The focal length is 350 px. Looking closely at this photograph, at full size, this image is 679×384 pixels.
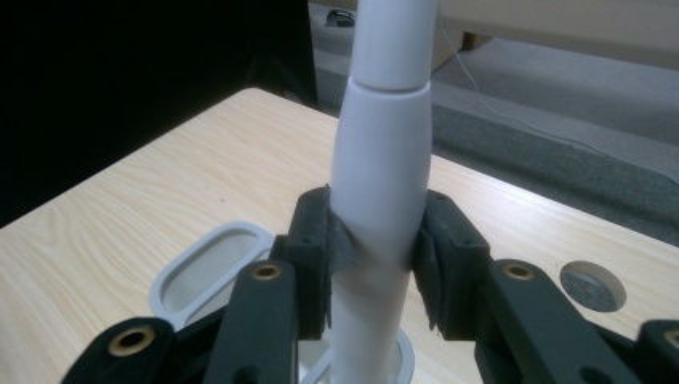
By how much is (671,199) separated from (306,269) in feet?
5.330

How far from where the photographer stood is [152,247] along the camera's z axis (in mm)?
372

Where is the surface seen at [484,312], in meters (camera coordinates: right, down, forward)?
(0.030, 0.025, 0.072)

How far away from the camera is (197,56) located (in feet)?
3.551

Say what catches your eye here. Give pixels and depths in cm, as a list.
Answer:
- white wand [383, 160]: 8.0 cm

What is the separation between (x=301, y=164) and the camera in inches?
17.59

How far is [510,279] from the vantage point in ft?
0.219

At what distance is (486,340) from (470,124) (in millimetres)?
1639

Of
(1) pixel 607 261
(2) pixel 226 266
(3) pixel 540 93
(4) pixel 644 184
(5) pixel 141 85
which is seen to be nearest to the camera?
(2) pixel 226 266

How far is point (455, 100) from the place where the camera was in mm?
1710

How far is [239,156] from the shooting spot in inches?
18.48

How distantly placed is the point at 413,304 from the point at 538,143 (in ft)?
4.648

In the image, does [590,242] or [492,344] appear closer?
[492,344]

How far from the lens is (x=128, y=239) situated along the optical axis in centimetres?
38.2

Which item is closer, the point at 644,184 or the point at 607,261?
the point at 607,261

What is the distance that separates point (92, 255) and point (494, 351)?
1.389 feet

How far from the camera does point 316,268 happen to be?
7.3 centimetres

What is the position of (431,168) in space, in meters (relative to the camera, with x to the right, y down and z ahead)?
(0.112, -0.028, 0.422)
